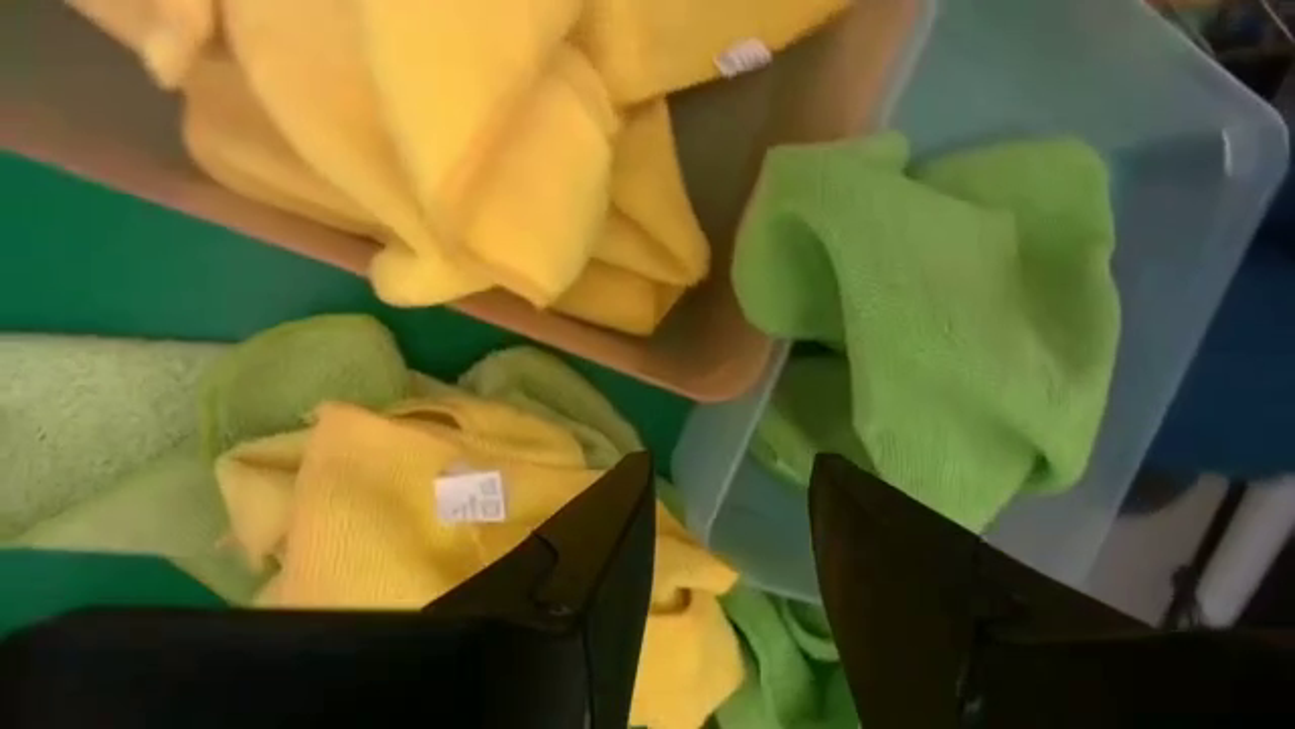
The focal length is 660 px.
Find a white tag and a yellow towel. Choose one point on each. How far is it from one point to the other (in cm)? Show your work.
White tag: pixel (470, 493), depth ≈ 21.1 cm
Yellow towel: pixel (326, 487), depth ≈ 20.3 cm
Gap in the image plane ≈ 4.3 cm
Depth gap = 21.1 - 20.3 = 0.8 cm
Straight-line distance = sqrt(gap in the image plane^2 + depth gap^2) = sqrt(4.3^2 + 0.8^2) = 4.4 cm
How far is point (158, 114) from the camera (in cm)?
21.1
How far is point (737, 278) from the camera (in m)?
0.214
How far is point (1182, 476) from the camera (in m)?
0.586
